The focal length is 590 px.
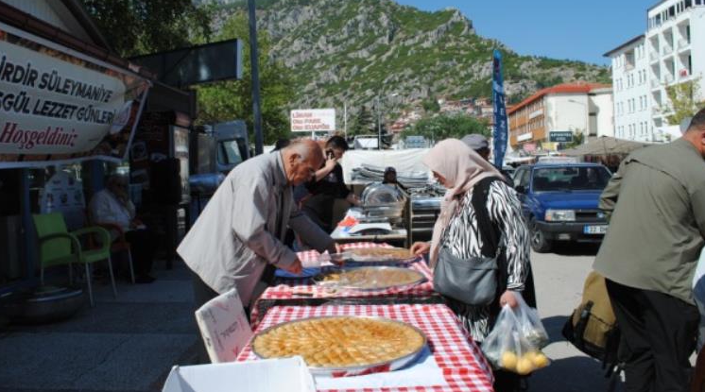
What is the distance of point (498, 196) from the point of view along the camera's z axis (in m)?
3.38

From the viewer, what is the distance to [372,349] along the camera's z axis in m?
2.42

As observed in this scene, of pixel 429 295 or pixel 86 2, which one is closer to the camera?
pixel 429 295

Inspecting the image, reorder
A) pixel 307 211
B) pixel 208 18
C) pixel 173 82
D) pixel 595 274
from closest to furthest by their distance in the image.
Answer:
1. pixel 595 274
2. pixel 307 211
3. pixel 173 82
4. pixel 208 18

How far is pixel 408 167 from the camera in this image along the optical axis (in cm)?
1984

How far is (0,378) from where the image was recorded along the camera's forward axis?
4941mm

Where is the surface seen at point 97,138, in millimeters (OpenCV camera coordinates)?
(-3242, -733, 7539)

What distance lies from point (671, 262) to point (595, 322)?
2.87 ft

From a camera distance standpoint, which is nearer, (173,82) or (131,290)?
(131,290)

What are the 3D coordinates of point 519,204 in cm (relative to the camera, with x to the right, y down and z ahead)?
(98, 5, 346)

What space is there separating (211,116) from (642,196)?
36031mm

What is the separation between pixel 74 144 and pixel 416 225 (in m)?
7.00

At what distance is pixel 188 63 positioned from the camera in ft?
38.3

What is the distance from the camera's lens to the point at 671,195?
10.3 feet

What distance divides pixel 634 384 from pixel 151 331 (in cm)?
476

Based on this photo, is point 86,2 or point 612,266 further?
point 86,2

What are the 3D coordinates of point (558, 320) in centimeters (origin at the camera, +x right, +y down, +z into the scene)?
(235, 142, 671)

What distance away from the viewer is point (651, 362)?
3.39 m

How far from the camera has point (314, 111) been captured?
33.3 meters

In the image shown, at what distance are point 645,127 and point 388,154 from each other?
67.3 m

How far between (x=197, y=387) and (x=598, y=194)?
11.5 meters

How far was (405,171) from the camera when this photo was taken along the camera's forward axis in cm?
1969

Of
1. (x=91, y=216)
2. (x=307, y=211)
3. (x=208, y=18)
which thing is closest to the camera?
(x=307, y=211)
